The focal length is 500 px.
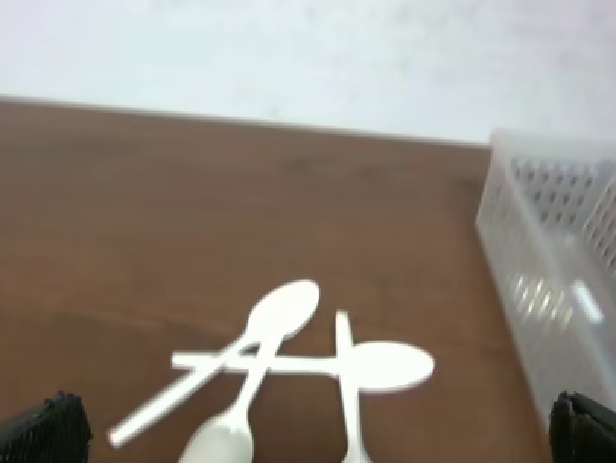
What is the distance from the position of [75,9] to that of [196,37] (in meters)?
0.136

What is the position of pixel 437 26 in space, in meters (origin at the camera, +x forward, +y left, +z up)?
(0.550, -0.143, 0.226)

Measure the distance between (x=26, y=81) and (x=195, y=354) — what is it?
470 millimetres

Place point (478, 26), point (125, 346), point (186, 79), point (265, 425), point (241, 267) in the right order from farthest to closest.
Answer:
point (186, 79) → point (478, 26) → point (241, 267) → point (125, 346) → point (265, 425)

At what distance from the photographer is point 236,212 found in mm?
462

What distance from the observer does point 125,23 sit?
562 mm

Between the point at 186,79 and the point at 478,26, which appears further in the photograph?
the point at 186,79

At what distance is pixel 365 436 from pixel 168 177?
0.328 meters

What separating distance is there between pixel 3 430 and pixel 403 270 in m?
0.365

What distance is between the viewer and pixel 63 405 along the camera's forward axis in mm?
88

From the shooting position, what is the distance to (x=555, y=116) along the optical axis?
608mm

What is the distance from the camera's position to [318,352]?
0.336m

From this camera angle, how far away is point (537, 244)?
31.2 centimetres

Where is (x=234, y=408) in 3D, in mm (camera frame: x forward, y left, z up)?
(286, 43, -104)

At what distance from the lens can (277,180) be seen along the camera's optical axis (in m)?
0.518

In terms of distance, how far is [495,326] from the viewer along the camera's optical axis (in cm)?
37.1

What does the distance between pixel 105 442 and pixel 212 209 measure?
0.238 meters

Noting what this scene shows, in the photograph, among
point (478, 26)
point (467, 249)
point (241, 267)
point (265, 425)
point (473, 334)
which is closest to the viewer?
point (265, 425)

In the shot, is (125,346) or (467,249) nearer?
(125,346)

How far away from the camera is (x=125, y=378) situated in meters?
0.307

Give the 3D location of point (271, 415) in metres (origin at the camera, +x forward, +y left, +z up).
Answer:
(0.295, 0.022, -0.111)

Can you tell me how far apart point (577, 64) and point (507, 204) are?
0.299m

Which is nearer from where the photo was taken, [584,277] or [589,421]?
[589,421]
